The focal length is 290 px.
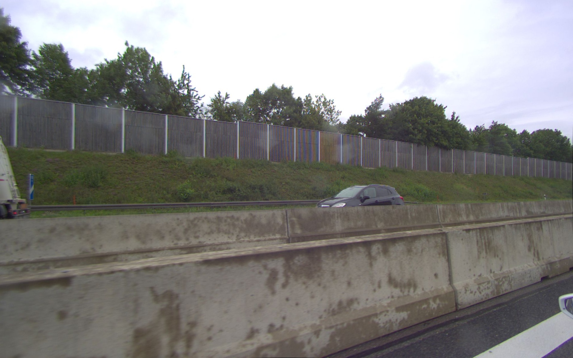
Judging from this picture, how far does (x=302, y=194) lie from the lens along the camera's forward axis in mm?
30821

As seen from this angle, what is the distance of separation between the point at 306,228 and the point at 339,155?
36.9m

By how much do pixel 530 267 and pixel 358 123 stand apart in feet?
148

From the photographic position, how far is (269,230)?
685 centimetres

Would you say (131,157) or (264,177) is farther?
(264,177)

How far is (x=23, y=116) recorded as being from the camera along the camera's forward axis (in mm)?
25417

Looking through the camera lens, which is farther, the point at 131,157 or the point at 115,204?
the point at 131,157

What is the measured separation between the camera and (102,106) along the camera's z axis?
28359 mm

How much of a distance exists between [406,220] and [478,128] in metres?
68.5

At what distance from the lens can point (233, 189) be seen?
2827cm

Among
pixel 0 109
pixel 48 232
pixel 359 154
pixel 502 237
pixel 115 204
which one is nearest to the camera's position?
pixel 502 237

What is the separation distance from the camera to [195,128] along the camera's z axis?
32.8 meters

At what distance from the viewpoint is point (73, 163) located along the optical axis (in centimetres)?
2452

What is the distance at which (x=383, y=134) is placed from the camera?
48.5 metres

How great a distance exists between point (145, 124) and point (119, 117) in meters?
2.37

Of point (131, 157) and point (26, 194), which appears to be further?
point (131, 157)

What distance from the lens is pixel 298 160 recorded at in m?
37.7

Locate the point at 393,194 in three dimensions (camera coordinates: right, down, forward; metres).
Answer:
(4.36, 0.55, 12.21)

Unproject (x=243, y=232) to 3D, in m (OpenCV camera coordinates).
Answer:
(-1.01, 1.10, 6.53)

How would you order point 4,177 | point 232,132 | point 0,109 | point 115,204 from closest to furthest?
point 4,177, point 115,204, point 0,109, point 232,132

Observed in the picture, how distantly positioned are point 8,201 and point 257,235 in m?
12.6

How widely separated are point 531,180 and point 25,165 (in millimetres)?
84060

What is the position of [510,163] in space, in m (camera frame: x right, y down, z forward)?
(52.94, -4.00, 70.04)
